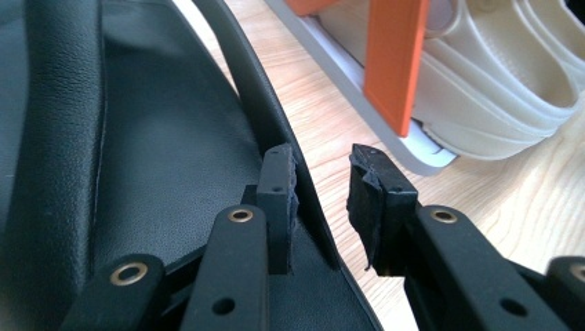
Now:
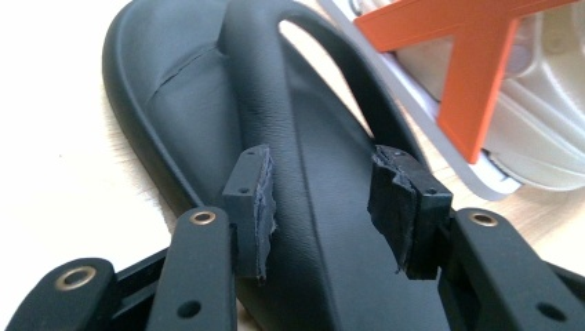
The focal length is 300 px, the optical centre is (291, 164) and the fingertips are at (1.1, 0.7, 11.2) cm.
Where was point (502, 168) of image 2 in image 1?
[436, 140]
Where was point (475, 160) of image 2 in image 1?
[405, 133]
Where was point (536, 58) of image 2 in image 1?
[459, 11]
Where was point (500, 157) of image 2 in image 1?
[432, 128]
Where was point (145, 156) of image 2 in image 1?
out of view
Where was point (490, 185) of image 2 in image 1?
[423, 159]
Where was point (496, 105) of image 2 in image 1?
[421, 67]
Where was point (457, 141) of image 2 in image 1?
[385, 112]
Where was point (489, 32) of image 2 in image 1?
out of view
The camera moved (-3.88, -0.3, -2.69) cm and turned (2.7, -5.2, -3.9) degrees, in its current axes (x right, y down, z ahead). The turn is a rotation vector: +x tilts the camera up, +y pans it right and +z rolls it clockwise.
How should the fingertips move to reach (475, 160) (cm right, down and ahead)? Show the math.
Same point in image 1: (405, 133)
Lens distortion: small
With the camera's turn undone = (405, 133) rotated by (-2.7, 5.2, 3.9) degrees = (438, 155)
Disparity in x = 438 - 475 = -37 px
Pixels from centre = 438 - 291 = 147 px
Depth = (focal length * move right - pixels from centre * move ahead) / disparity = (300 * (-3.88) - 147 * (-2.69)) / (-37) = (-1164 - (-395.43)) / (-37) = -768.57 / (-37) = 20.8 cm
Right of the camera = (x - centre x) * depth / focal length = (475 - 291) * 20.8 / 300 = 12.8 cm
Down from the camera = (y - centre y) * depth / focal length = (160 - 164) * 20.8 / 300 = -0.3 cm
From the fingertips = (right, down, depth) - fingertips = (12.8, -0.3, 20.8) - (1.1, 0.7, 11.2) = (11.7, -1.0, 9.6) cm
Would the fingertips close on that exact spot? no
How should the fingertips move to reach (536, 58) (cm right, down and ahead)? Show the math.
Same point in image 1: (459, 11)
Lens distortion: small
With the camera's turn undone = (459, 11) rotated by (-2.7, 5.2, 3.9) degrees = (503, 33)
Disparity in x = 503 - 536 = -33 px
Pixels from centre = 503 - 291 = 212 px
Depth = (focal length * move right - pixels from centre * move ahead) / disparity = (300 * (-3.88) - 212 * (-2.69)) / (-33) = (-1164 - (-570.28)) / (-33) = -593.72 / (-33) = 18.0 cm
Right of the camera: about 14.9 cm
Down from the camera: about -6.4 cm
From the fingertips = (right, down, depth) - fingertips = (14.9, -6.4, 18.0) - (1.1, 0.7, 11.2) = (13.8, -7.1, 6.8) cm
Would the fingertips close on that exact spot? no
